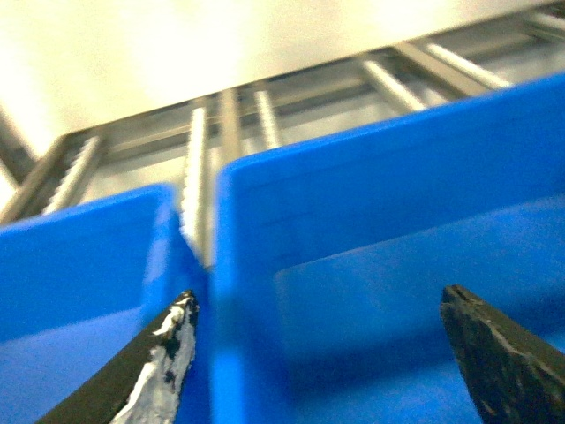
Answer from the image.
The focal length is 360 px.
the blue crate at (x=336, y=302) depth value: 38.9 cm
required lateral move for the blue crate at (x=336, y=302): right
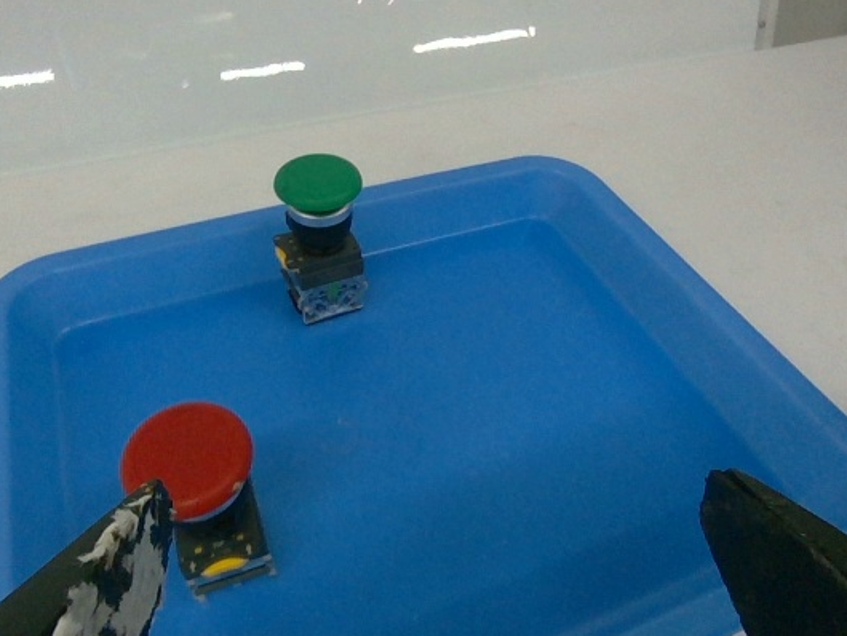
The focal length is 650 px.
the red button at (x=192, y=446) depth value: 18.8 cm
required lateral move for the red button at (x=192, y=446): left
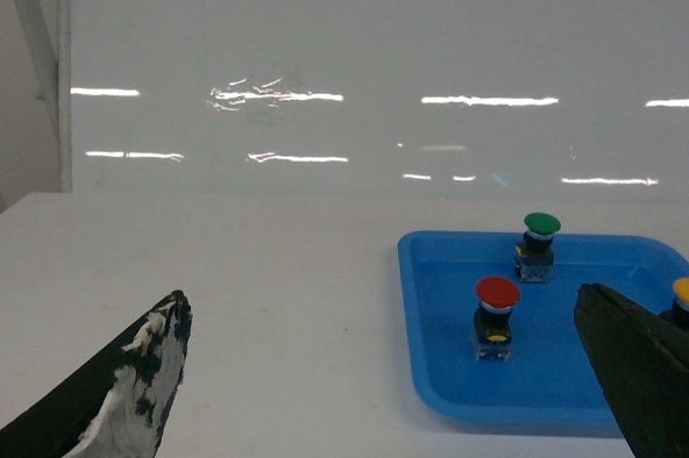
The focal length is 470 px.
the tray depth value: 41.8 cm
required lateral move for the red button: right
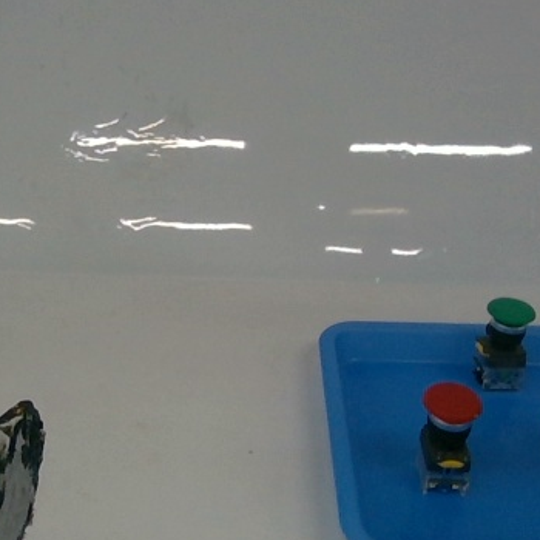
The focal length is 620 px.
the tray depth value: 40.7 cm
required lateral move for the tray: right
